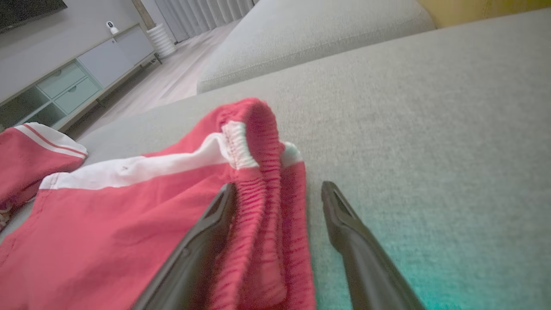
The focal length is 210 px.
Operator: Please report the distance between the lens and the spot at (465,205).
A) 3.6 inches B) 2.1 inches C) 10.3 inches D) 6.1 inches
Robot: A) 3.6 inches
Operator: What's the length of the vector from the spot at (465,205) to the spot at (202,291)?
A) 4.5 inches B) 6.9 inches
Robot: A) 4.5 inches
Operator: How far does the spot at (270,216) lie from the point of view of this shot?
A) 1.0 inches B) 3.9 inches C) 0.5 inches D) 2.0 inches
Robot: B) 3.9 inches
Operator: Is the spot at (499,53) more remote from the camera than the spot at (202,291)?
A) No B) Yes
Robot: B) Yes
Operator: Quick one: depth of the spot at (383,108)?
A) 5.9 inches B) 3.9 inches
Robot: A) 5.9 inches
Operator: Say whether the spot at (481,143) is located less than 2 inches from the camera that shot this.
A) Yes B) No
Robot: B) No
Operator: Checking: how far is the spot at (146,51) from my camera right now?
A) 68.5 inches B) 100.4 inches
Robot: B) 100.4 inches
